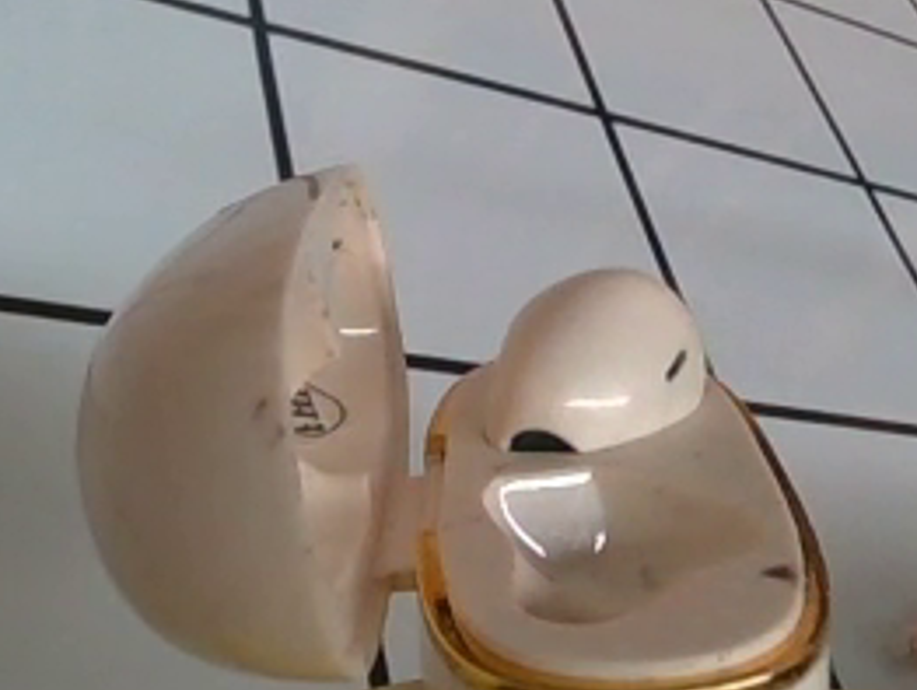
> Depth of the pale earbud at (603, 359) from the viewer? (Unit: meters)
Roughly 0.092 m.
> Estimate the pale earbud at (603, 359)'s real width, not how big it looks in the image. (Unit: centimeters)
About 1.5 cm, judging by the image.
